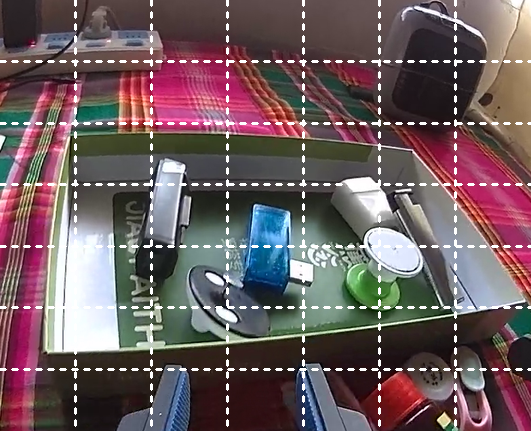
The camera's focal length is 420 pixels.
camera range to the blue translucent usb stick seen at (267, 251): 21.2 cm
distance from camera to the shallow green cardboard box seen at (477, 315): 19.0 cm
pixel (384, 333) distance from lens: 16.8 cm
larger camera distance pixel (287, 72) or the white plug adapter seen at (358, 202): pixel (287, 72)
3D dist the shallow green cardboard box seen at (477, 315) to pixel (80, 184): 24.0 cm
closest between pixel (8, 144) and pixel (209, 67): pixel (8, 144)
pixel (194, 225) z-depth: 23.7 cm
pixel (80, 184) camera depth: 24.3 cm
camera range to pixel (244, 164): 27.3 cm
